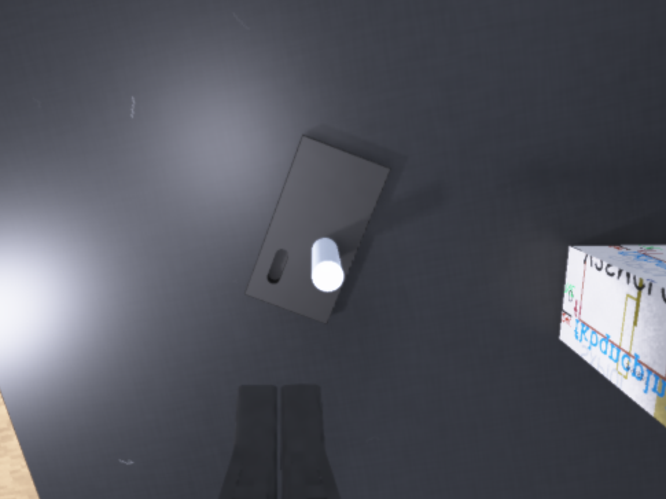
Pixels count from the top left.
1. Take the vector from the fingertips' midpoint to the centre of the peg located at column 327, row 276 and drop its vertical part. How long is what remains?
roughly 2.0 centimetres
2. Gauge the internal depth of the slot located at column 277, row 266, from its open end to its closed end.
roughly 0.7 centimetres
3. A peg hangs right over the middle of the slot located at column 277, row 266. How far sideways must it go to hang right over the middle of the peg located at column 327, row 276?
roughly 2.1 centimetres
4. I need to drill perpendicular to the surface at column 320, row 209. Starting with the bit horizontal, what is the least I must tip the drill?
roughly 90 degrees
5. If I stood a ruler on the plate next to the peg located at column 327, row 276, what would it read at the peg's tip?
roughly 4.1 centimetres
